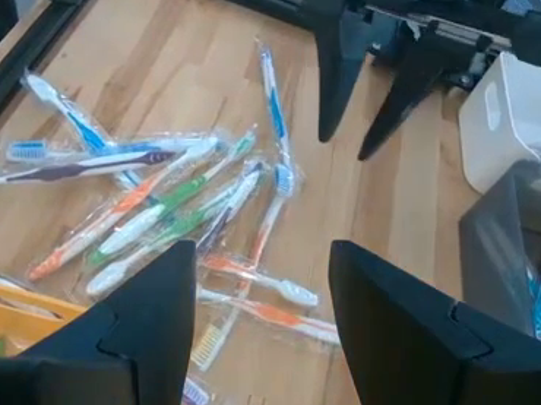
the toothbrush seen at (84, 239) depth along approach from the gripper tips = 21.7 centimetres
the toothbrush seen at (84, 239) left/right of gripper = left
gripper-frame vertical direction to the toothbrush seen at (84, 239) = down
